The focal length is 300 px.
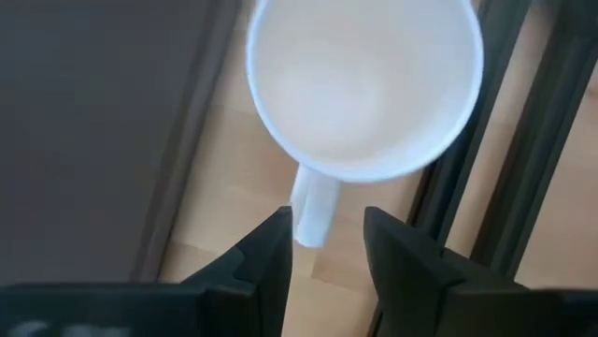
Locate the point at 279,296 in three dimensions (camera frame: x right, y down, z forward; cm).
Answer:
(-0.5, 3.5, 8.4)

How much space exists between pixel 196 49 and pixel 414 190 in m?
0.162

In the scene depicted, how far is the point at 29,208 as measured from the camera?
7.06 inches

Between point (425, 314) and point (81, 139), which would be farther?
point (81, 139)

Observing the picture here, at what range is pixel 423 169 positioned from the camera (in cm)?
20.2

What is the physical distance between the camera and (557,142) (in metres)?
0.193

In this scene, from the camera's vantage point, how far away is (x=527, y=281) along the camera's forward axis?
7.92 inches

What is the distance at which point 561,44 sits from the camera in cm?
19.6

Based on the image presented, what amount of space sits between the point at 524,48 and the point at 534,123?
0.052m

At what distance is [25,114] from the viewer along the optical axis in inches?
6.89

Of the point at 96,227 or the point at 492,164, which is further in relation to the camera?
the point at 492,164

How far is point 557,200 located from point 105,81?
0.300m

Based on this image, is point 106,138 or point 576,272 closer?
point 106,138

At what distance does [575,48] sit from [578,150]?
67mm

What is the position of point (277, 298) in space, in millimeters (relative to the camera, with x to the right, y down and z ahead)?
(-6, 35, 82)

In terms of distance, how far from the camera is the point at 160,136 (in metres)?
0.178

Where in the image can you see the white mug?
(363, 89)

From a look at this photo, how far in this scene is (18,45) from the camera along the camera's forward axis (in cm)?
17.2
